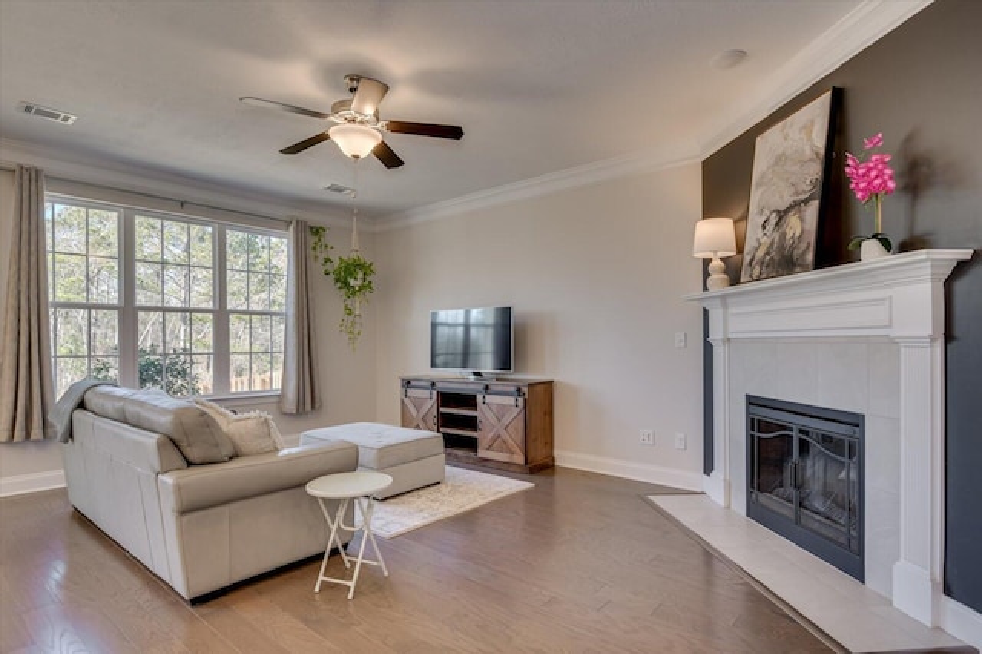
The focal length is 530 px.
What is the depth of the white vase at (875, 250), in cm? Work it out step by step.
Endpoints: (859, 252), (890, 252)
Real size ≈ 13.7 cm
Size in pixels = 890 − 859 = 31 px
Distance from the camera = focal length × real size ÷ size in pixels = 530 × 13.7 ÷ 31 = 234.2 cm
